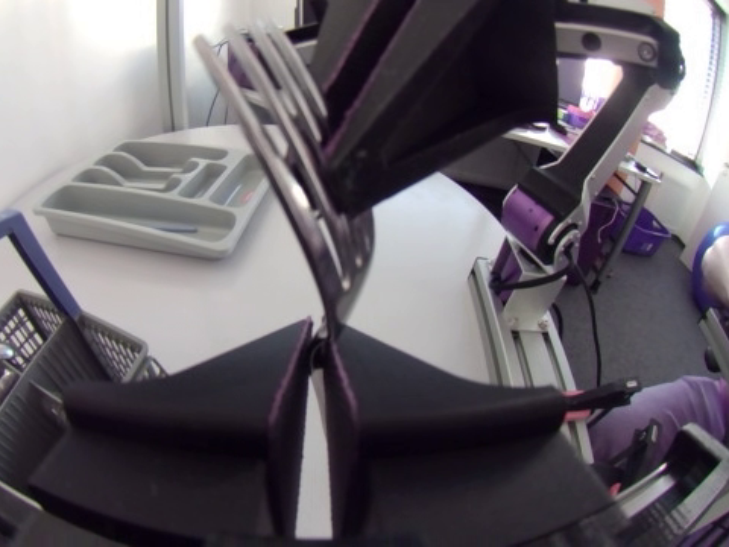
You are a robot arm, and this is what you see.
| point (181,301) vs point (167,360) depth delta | 2.3 in |
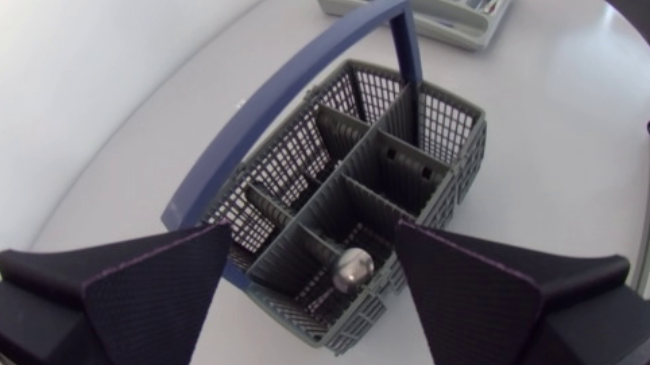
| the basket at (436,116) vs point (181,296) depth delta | 8.1 in |
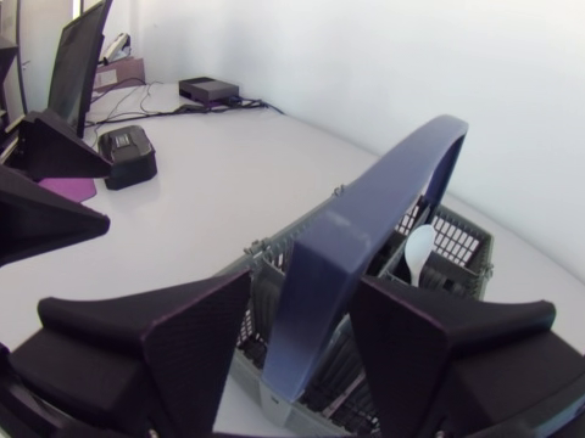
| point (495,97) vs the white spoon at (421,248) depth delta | 6.5 in |
